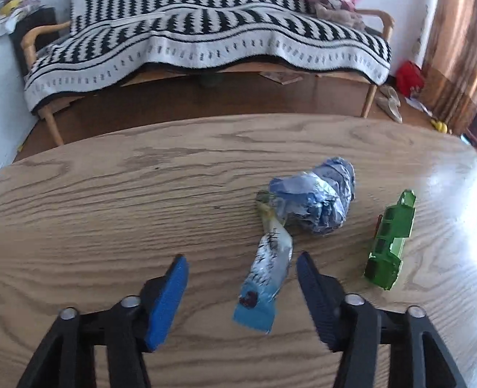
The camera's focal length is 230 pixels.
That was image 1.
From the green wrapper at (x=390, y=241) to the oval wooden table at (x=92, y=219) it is 21 centimetres.
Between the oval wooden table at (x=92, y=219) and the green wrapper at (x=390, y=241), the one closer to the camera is the green wrapper.
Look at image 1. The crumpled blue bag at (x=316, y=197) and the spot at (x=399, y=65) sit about 236 centimetres from each other.
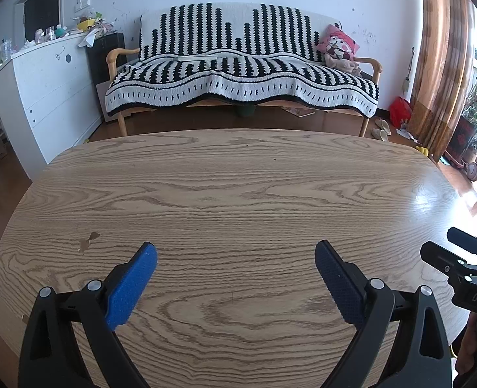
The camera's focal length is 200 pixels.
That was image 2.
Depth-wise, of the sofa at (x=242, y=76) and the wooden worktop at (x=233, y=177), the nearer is the wooden worktop.
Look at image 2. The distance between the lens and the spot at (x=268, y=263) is 22 centimetres.
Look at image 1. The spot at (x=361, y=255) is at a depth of 14 centimetres.
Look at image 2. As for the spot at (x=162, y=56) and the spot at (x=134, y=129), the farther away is the spot at (x=134, y=129).
